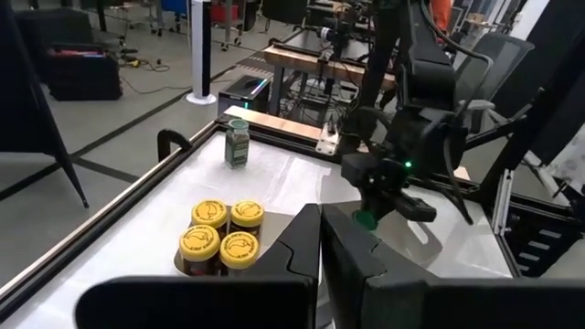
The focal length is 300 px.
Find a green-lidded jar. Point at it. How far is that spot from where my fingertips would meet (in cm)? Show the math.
Where the fingertips would meet: pixel (321, 218), depth ≈ 11.0 cm
Green-lidded jar: pixel (236, 135), depth ≈ 65.4 cm
Forward = object depth − fingertip depth = 65.4 − 11.0 = 54.4 cm
Right of the fingertips ≈ -13.8 cm
Down from the fingertips ≈ -8.8 cm
Distance = √(forward² + right² + down²) = √(54.4² + (-13.8)² + (-8.8)²) = 56.8 cm
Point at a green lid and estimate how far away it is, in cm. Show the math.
Location: (362, 214)
Edges: (356, 211), (376, 228)
Apparent size = √((376 − 356)² + (228 − 211)²) = 26 px
Physical size ≈ 4.3 cm
Depth = focal length × physical size ÷ apparent size = 300 × 4.3 ÷ 26 = 49.6 cm
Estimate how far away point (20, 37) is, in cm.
114.6
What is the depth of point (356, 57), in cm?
186.9
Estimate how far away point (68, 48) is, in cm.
245.1
